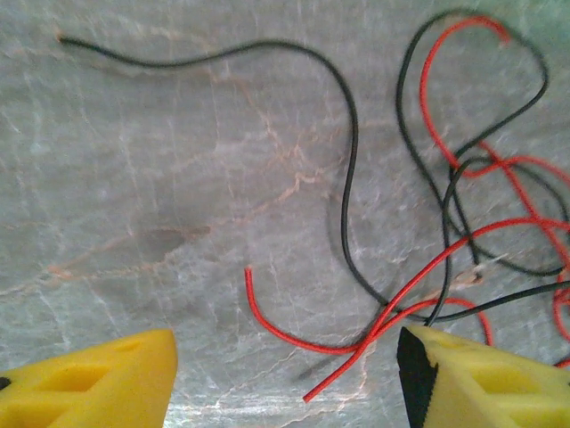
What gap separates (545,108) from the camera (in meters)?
0.25

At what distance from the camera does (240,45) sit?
183 mm

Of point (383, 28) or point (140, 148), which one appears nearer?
point (140, 148)

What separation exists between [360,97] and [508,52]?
0.12 meters

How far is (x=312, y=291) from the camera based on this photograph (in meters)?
0.19

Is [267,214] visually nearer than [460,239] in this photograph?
Yes

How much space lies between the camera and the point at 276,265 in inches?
7.26

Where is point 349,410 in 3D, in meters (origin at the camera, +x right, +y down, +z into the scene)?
(0.038, 0.108, 0.193)

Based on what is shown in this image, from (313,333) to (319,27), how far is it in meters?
0.17

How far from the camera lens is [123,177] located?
0.17 meters

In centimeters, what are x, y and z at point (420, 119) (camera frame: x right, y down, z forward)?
(8.6, -5.9, 21.5)

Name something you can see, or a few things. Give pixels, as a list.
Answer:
- black cable [354,144]

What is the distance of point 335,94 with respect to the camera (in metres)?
0.20

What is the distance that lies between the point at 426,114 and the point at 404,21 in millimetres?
60

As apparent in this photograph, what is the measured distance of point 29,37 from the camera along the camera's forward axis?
156 millimetres

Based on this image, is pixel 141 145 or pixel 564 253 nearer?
pixel 141 145

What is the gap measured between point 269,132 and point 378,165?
6.7 cm

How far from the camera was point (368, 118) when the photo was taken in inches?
8.05
